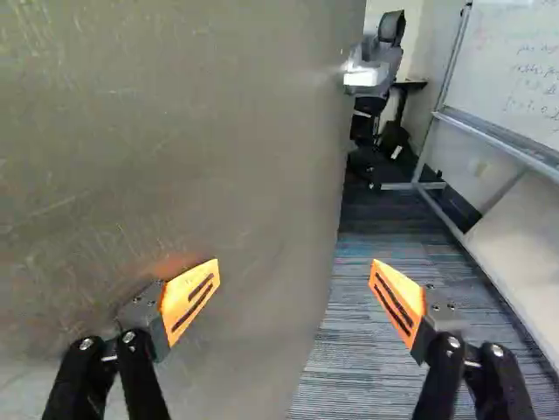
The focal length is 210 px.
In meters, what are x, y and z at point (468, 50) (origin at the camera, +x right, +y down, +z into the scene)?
(1.031, -0.950, 1.141)

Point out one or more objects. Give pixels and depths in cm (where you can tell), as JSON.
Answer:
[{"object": "chair", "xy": [382, 60]}, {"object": "whiteboard", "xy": [514, 80], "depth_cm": 87.8}]

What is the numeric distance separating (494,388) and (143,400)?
141 millimetres

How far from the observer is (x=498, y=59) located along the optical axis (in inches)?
37.72

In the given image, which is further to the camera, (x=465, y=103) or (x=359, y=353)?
(x=465, y=103)

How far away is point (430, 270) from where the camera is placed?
1200 mm

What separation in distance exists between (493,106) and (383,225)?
0.865 m

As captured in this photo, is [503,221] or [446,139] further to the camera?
[446,139]

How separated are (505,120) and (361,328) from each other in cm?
118.2

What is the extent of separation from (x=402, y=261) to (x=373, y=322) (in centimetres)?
46.6

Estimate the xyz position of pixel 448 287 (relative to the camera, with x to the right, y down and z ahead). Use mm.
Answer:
(871, 375, 1110)

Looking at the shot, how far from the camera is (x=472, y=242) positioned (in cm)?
126.2

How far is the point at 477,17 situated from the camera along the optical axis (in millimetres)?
1060

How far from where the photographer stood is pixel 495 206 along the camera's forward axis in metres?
1.149

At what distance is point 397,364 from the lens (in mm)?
852

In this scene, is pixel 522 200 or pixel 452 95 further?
pixel 452 95

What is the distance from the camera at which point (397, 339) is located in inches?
36.60

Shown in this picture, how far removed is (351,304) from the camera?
1073mm
